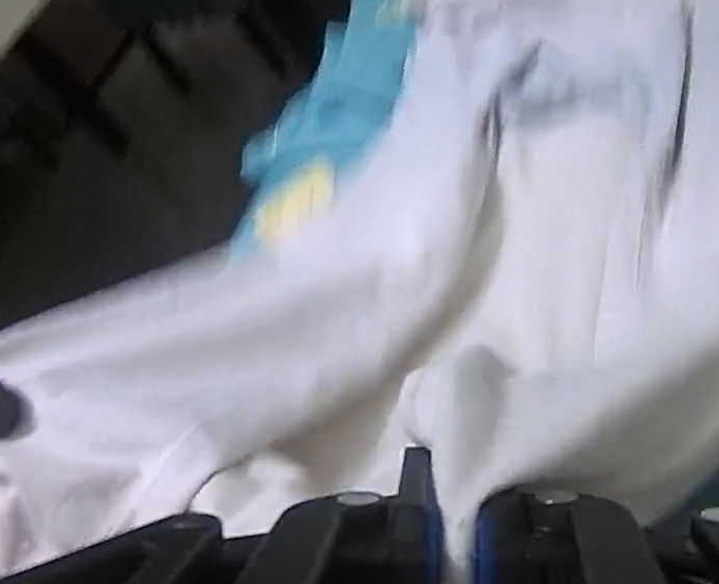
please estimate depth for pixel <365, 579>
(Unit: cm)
I'd estimate 9.3 centimeters.

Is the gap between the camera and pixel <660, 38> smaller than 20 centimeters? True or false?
False.

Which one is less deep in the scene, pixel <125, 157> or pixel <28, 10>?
Looks like pixel <28, 10>.

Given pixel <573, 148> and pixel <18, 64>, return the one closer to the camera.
The nearer one is pixel <573, 148>.

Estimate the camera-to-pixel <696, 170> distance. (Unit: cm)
The camera is 40.3 centimeters from pixel <696, 170>.

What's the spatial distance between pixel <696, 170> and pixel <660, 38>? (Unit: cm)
Estimated: 11.1 centimeters.

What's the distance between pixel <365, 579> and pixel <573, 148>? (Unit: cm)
Around 40.6 centimeters, point to point.

